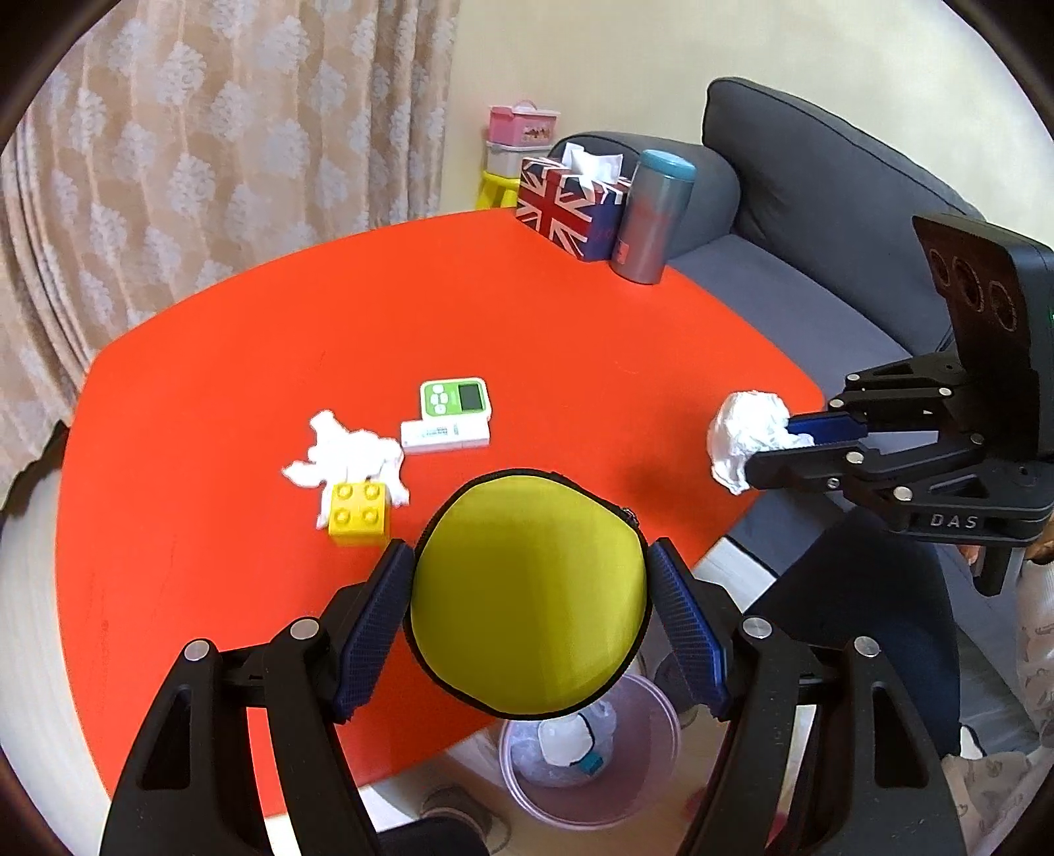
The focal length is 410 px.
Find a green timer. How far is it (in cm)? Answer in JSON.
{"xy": [462, 396], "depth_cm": 28.1}
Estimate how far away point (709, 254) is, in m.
0.672
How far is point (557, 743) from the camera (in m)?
0.468
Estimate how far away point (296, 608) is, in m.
0.179
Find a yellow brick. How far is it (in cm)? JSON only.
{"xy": [356, 509], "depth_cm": 20.2}
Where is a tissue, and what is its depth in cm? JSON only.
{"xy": [748, 426], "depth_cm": 15.1}
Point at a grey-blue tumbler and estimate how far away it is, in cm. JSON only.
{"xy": [664, 180], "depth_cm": 34.1}
